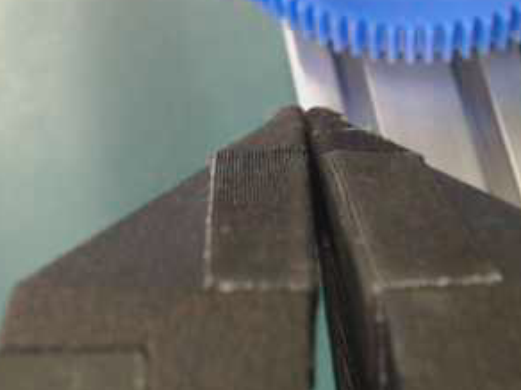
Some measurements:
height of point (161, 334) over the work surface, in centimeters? ~21.8 cm
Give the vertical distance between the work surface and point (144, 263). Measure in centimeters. ~21.1 cm
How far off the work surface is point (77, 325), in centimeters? ~21.8 cm
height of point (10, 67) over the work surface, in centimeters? ~0.0 cm
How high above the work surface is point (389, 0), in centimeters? ~5.6 cm
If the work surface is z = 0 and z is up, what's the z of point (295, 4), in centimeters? ~5.4 cm
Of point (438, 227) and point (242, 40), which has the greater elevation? Point (438, 227)
